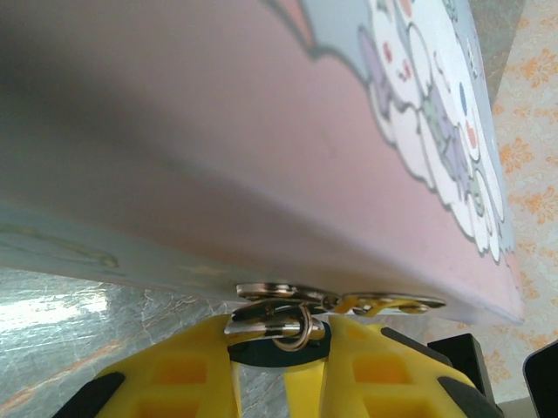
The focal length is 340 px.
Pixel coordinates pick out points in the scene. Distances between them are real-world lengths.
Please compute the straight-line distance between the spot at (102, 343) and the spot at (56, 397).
25 millimetres.

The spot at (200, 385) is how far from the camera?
60 millimetres.

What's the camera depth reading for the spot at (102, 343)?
146 millimetres.

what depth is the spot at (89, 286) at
135 millimetres.

